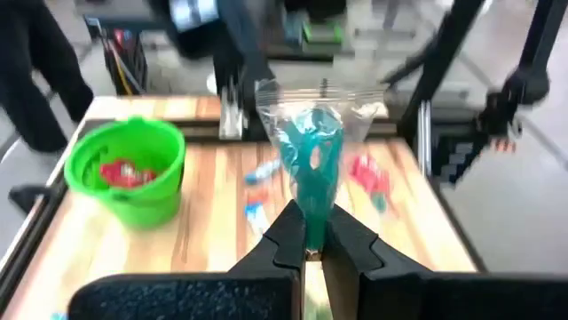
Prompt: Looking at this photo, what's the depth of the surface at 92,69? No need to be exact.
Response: 234 centimeters.

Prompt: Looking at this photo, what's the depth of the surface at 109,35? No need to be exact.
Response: 85 centimeters.

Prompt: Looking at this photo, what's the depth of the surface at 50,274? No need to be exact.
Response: 43 centimeters.

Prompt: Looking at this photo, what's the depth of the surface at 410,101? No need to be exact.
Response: 64 centimeters.

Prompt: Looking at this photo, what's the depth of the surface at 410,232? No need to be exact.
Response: 53 centimeters.

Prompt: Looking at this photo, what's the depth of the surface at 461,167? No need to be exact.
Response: 78 centimeters.

